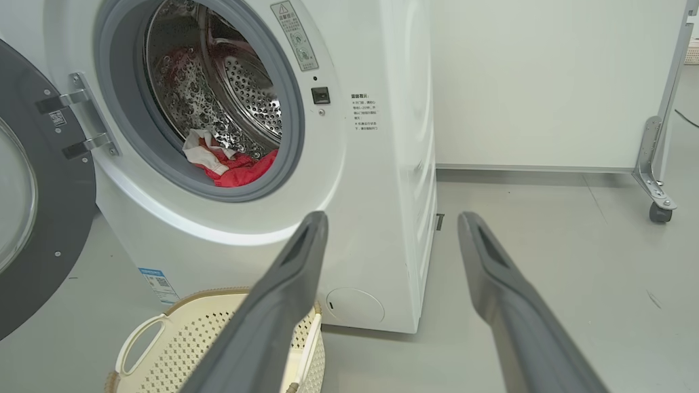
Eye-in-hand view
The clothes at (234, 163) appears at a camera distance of 0.634 meters.
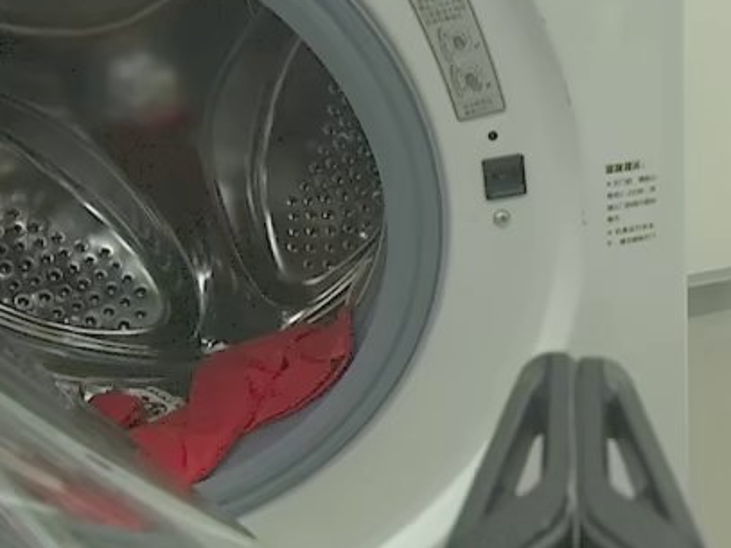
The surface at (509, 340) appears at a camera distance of 0.469 meters.
